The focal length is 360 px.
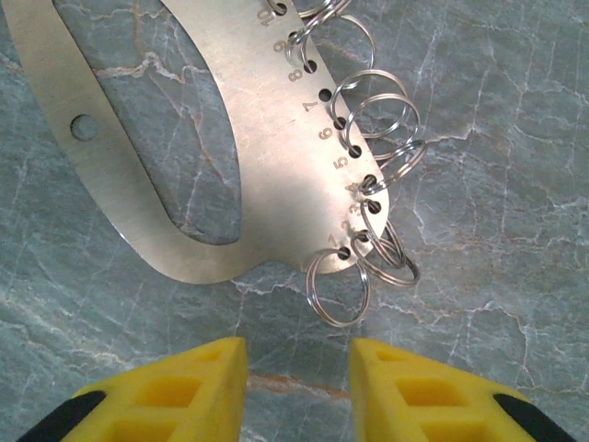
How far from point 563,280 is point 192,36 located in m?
0.147

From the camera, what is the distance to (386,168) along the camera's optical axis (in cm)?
11.7

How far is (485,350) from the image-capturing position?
120 millimetres

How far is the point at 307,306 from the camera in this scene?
0.115 meters

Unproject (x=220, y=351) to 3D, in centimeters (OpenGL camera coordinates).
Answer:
(-1.7, -3.0, -8.0)

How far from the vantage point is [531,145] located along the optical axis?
12.2cm

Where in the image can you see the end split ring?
(338,287)

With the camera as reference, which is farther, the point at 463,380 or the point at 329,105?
the point at 329,105

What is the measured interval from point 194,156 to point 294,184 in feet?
0.106

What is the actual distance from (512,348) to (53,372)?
147 mm

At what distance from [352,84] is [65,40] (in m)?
0.089

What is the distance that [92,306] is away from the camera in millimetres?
109

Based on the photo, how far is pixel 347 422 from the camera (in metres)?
0.116

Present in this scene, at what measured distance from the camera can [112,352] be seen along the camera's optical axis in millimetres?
110

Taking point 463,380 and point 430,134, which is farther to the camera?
point 430,134

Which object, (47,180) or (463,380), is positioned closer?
(463,380)

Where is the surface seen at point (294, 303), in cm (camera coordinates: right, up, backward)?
(-0.1, -2.7, -11.4)

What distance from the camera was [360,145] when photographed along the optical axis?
114mm
